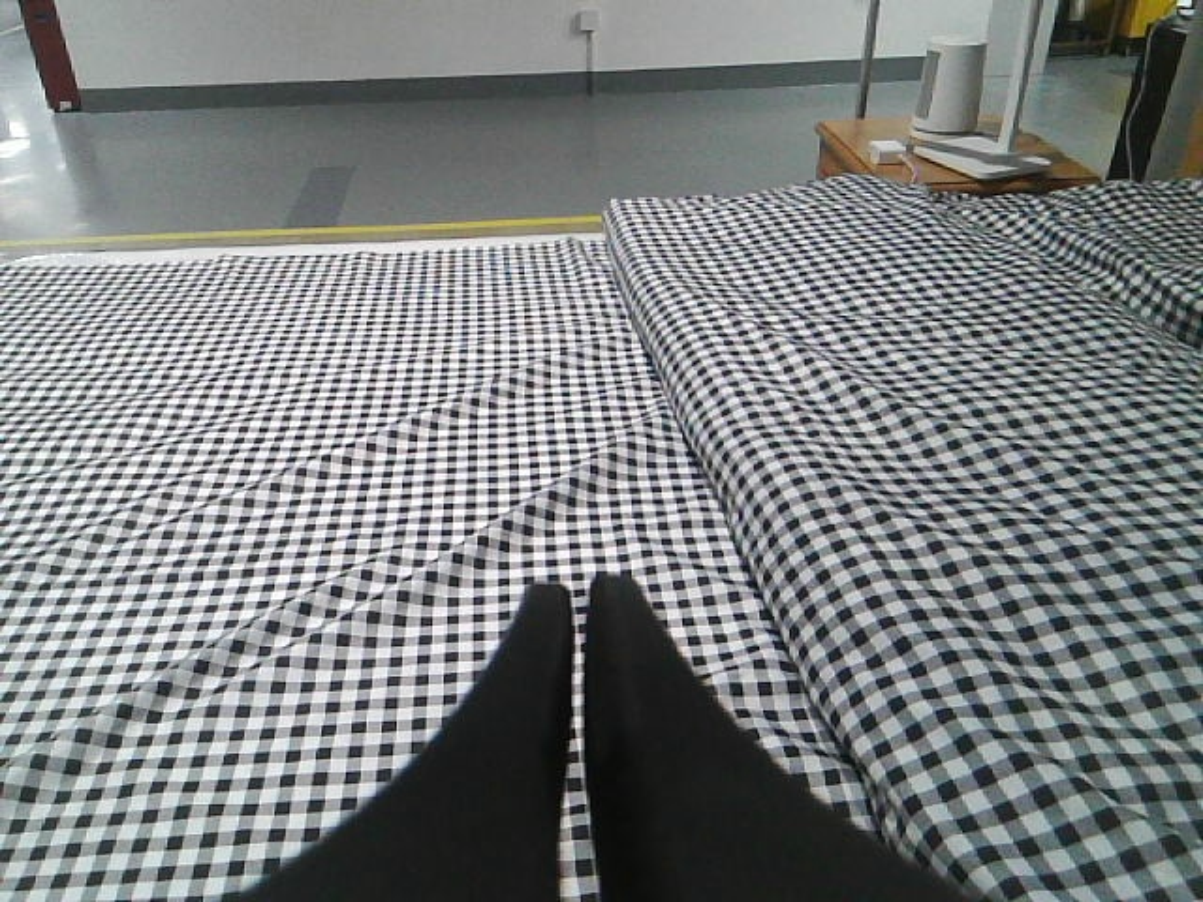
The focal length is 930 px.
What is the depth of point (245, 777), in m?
0.628
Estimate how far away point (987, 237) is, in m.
1.205
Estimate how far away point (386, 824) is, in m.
0.066
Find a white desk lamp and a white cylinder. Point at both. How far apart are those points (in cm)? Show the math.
White desk lamp: pixel (987, 158), depth ≈ 177.1 cm
White cylinder: pixel (950, 93), depth ≈ 190.3 cm
Offset across the image ≈ 17.1 cm
Depth offset = 190.3 - 177.1 = 13.2 cm
Straight-line distance = √(offset across the image² + depth offset²) = √(17.1² + 13.2²) = 21.6 cm
